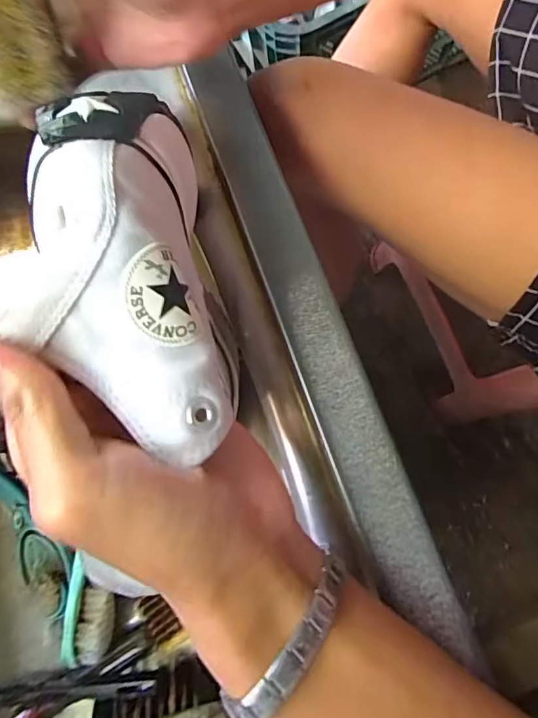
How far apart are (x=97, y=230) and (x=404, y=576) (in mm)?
194

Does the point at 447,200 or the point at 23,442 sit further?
the point at 447,200

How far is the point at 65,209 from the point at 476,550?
3.002ft

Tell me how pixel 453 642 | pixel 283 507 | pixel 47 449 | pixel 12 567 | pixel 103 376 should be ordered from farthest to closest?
pixel 12 567 → pixel 453 642 → pixel 283 507 → pixel 103 376 → pixel 47 449

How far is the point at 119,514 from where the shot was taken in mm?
158

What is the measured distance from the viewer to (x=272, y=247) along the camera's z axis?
0.818 feet

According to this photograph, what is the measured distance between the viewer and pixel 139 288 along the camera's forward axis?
16.8cm

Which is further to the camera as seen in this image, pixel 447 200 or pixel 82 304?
pixel 447 200

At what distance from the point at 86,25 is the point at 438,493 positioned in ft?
2.804

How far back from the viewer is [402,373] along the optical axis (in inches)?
37.92

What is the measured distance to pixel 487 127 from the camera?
30.2 cm

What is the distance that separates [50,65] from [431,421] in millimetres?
846

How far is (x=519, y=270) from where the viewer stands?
0.308 metres

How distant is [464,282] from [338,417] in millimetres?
169

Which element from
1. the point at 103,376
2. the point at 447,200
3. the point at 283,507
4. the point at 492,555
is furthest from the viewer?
the point at 492,555

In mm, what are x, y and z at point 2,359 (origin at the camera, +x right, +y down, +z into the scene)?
(-88, -3, 162)

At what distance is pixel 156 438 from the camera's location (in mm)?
180

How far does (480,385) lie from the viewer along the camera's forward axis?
712mm

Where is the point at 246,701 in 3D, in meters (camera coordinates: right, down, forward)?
(-0.007, 0.103, 0.176)

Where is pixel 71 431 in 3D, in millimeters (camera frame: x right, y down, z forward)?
(-63, 20, 160)

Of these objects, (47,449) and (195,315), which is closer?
(47,449)

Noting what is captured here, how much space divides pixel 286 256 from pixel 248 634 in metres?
0.161

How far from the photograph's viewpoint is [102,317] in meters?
0.169
